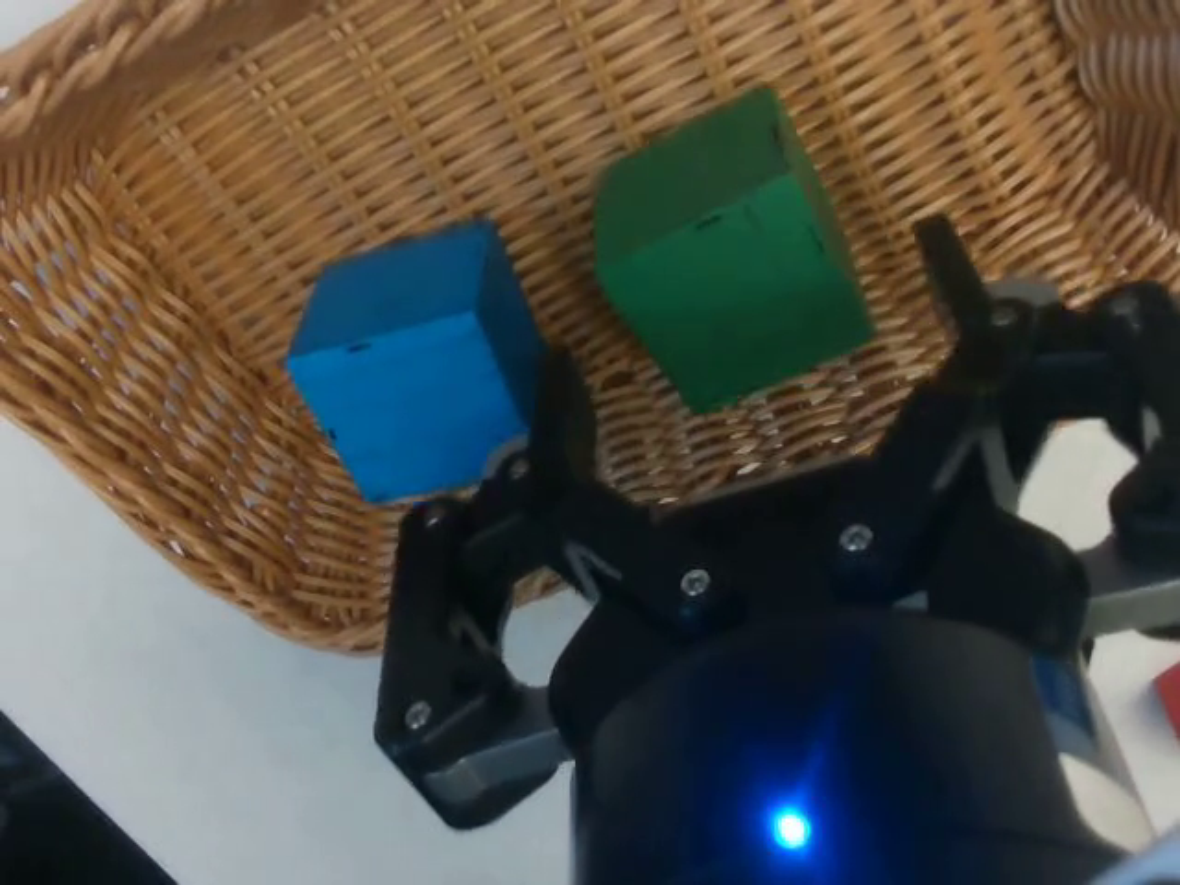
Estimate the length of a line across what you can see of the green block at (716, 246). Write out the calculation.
Actual size ≈ 7.0 cm
Edge pixels: (664, 136), (781, 382)
Size in the image = √((781 − 664)² + (382 − 136)²) = 272 px
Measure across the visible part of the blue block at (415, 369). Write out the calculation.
Actual size ≈ 6.6 cm
Edge pixels: (309, 405), (535, 330)
Size in the image = √((535 − 309)² + (405 − 330)²) = 238 px
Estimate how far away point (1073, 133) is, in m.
0.29
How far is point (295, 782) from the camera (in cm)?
49.4
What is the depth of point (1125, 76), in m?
0.26
